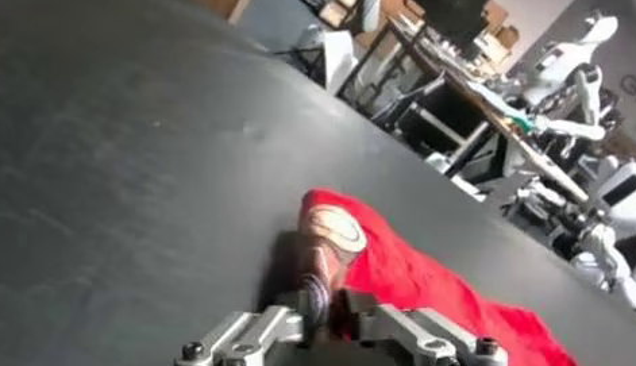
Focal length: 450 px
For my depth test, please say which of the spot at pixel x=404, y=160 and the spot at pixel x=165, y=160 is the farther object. spot at pixel x=404, y=160
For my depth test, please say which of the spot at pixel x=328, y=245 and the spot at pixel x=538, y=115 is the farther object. spot at pixel x=538, y=115
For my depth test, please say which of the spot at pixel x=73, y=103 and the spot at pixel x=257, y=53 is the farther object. spot at pixel x=257, y=53
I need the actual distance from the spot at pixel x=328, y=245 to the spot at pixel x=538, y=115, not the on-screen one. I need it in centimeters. 275.0
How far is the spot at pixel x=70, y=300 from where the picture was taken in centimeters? 16.0
